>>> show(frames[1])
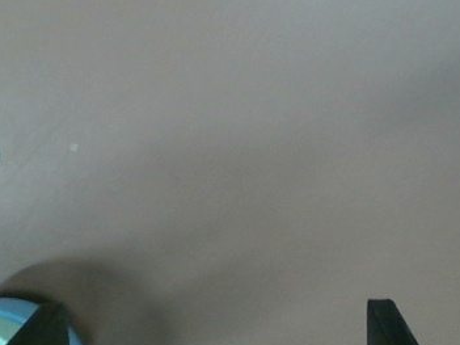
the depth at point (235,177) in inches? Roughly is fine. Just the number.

14

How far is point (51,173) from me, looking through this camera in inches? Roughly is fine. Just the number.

14

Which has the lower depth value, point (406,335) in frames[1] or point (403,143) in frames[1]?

point (406,335) in frames[1]

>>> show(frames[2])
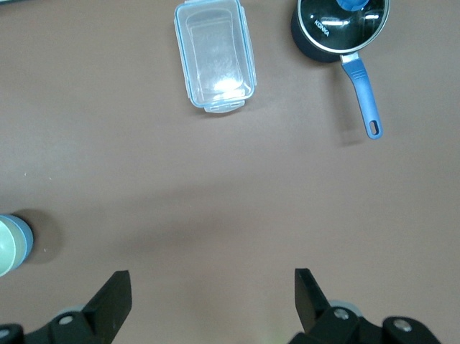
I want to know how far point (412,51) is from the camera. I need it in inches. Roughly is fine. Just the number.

23

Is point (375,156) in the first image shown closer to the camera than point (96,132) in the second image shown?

Yes

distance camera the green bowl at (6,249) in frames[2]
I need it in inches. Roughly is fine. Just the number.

23

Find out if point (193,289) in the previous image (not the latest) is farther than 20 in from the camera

No

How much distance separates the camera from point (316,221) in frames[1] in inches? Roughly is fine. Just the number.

14

